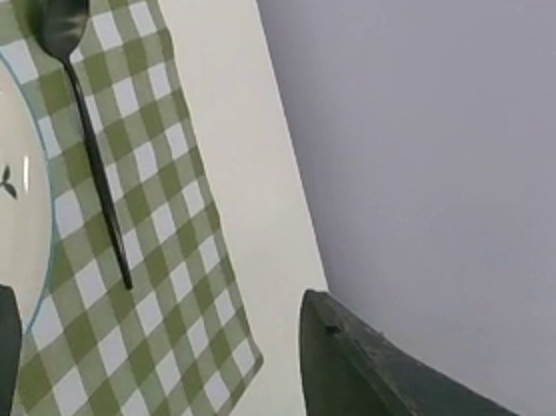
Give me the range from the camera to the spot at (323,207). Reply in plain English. Seen from the camera, the spot at (323,207) lies at a depth of 34.3 inches.
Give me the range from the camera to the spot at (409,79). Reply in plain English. Seen from the camera, the spot at (409,79) lies at a depth of 30.8 inches.
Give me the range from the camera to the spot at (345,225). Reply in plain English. Seen from the camera, the spot at (345,225) lies at a depth of 34.2 inches.
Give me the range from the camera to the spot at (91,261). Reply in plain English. Seen from the camera, the spot at (91,261) lies at a depth of 19.1 inches.
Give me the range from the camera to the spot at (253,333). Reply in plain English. Seen from the camera, the spot at (253,333) lies at a depth of 26.8 inches.
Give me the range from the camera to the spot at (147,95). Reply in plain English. Seen from the camera, the spot at (147,95) lies at a depth of 22.3 inches.
